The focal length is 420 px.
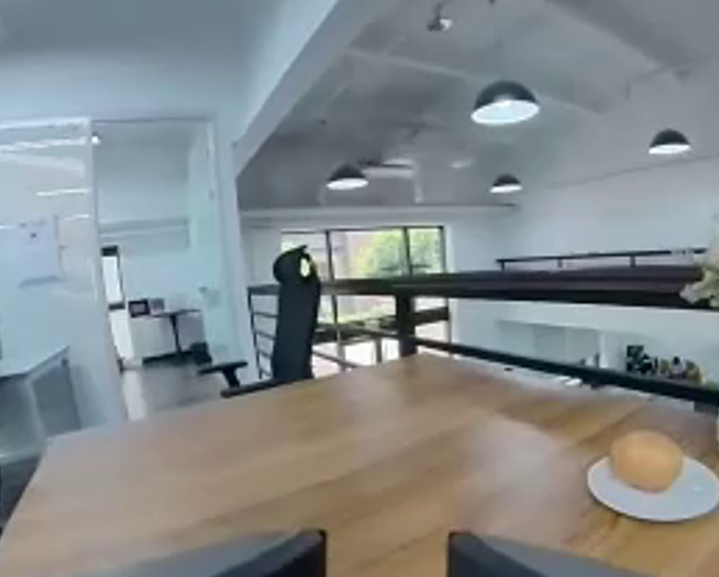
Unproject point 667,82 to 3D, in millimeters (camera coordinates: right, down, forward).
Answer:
(3962, -2806, 4496)

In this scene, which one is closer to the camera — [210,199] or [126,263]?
[210,199]

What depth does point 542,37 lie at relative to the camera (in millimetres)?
4069

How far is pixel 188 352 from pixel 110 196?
243.1 centimetres

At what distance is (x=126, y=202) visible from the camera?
491.2cm

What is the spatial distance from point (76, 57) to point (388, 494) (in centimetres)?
385.7

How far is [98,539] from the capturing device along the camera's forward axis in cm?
42.7

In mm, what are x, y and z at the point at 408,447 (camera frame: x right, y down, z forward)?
(76, 252, 633)

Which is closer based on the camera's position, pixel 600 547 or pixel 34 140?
pixel 600 547

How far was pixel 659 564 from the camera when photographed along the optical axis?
0.924 ft

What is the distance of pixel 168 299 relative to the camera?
579.0 centimetres

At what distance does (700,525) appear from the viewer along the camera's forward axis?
1.026 ft

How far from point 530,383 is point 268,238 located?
5.627 meters

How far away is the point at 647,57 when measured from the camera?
4028 millimetres

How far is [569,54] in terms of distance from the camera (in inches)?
170.56

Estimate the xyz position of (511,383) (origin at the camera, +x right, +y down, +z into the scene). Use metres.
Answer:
(0.338, 0.208, 0.882)

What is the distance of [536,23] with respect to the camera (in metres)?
3.822

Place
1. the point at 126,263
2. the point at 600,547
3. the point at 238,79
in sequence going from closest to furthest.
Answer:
the point at 600,547 → the point at 238,79 → the point at 126,263

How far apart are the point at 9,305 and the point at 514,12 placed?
16.459 feet

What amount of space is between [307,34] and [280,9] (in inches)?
27.07

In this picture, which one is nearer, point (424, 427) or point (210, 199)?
point (424, 427)

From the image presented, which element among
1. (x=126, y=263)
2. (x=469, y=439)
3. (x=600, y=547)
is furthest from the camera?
(x=126, y=263)

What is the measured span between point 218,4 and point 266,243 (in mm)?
3420
